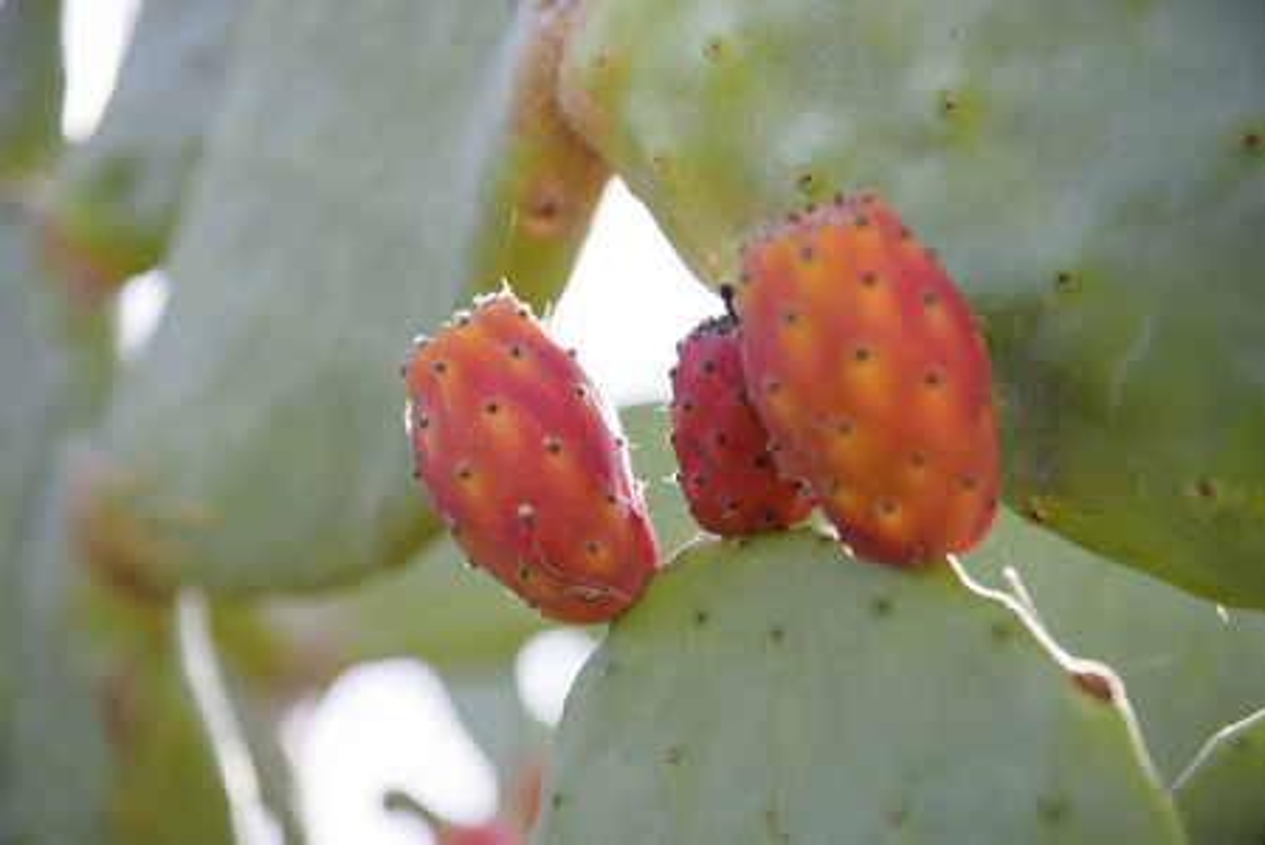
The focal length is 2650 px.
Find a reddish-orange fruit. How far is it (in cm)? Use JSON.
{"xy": [871, 381], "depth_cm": 51.3}
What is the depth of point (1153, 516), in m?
0.577
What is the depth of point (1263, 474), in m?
0.552
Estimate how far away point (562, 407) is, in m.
0.584
